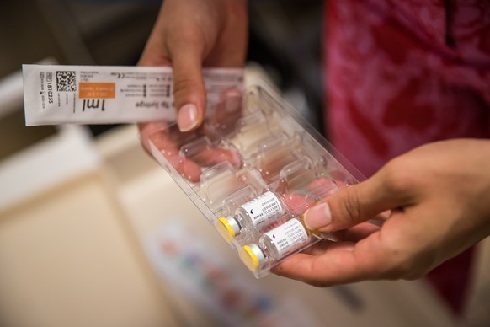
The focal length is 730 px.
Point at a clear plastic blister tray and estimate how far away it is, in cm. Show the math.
Position in the image: (254, 174)
Opposite edges: (170, 123), (320, 236)
Apparent span = √((320 − 170)² + (236 − 123)²) = 188 px
True span ≈ 10.1 cm
Distance from the camera = focal length × true span / apparent span = 730 × 10.1 / 188 = 39.2 cm
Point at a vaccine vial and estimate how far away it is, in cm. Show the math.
Position in the image: (276, 244)
Opposite edges: (242, 261), (307, 229)
Apparent span = √((307 − 242)² + (261 − 229)²) = 72 px
True span ≈ 3.5 cm
Distance from the camera = focal length × true span / apparent span = 730 × 3.5 / 72 = 35.5 cm
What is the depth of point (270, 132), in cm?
41.5
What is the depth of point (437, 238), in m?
0.332
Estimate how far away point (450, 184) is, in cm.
32.9
